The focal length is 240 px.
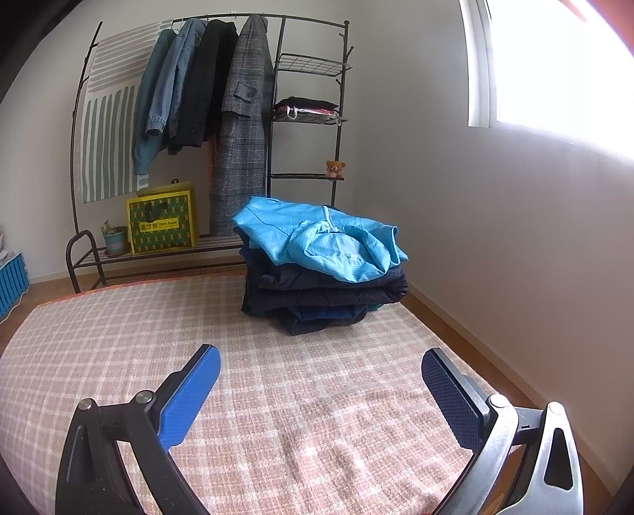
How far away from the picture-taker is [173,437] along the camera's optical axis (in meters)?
0.06

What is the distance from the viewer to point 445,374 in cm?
7.8

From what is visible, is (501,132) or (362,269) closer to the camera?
(362,269)

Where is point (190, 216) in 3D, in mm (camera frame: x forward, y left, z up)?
(914, 549, 247)

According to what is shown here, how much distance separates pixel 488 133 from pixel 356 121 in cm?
98.8

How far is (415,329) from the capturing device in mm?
483

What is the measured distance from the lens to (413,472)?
0.660ft

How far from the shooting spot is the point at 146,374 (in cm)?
29.1

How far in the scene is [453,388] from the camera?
71 mm

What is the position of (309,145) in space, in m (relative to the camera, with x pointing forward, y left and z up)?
(1.341, 0.064, 0.794)

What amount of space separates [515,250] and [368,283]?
0.68 metres

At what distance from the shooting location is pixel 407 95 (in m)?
1.00

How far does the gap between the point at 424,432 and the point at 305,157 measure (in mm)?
1467

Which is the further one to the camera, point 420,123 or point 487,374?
point 420,123

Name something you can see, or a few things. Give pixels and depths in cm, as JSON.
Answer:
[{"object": "bright blue garment", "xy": [317, 242], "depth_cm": 40.5}, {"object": "yellow box", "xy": [163, 222], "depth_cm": 87.1}, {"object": "checked pink blanket", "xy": [277, 396], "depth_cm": 30.7}, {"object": "black clothes rack", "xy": [269, 148], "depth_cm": 98.4}]

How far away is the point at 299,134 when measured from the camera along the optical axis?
1292 millimetres

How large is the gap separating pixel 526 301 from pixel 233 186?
117.0 centimetres

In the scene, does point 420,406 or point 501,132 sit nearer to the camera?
point 420,406
